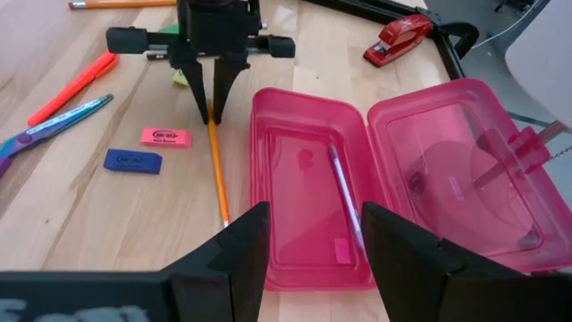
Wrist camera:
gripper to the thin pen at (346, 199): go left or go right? Right.
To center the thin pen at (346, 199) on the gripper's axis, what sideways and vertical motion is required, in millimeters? Right: 53 mm, then down: 94 mm.
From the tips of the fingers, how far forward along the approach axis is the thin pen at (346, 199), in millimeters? Around 190 mm.
